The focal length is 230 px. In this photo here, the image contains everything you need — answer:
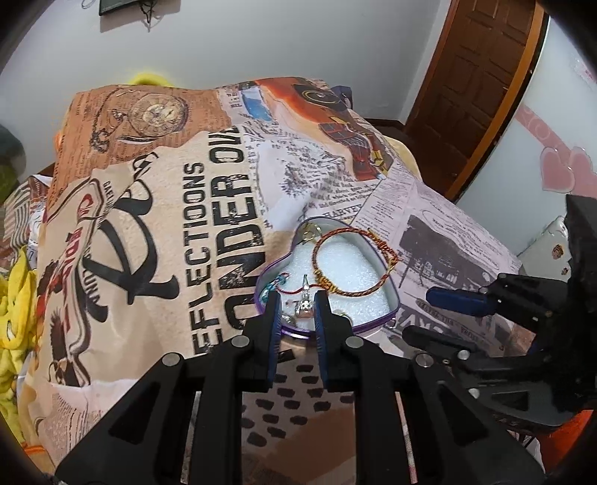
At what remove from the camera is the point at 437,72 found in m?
1.26

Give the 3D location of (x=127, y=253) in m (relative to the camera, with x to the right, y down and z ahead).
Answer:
(-0.143, 0.011, 0.151)

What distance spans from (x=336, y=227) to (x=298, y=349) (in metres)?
0.10

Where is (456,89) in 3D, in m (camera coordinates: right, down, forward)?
(1.240, -1.191, 1.186)

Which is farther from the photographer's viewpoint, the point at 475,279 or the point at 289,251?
the point at 475,279

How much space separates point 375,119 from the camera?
5.765 feet

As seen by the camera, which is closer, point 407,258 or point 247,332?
point 247,332

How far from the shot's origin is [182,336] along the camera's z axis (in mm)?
135

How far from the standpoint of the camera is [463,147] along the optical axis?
1358 millimetres

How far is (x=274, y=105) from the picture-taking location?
48.2 cm

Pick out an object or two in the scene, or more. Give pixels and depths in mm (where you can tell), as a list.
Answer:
- printed newspaper-pattern cloth (194,209): 199 mm
- brown wooden door (470,82)
- heart-shaped purple tin (388,284): 158 mm

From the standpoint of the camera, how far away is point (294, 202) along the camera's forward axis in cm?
22.0

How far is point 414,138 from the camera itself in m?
1.77

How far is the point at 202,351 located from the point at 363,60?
180.4cm

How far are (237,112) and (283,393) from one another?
54.2cm

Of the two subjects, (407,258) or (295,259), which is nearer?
(295,259)

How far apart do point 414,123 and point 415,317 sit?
2.14 m

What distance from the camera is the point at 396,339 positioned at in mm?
158
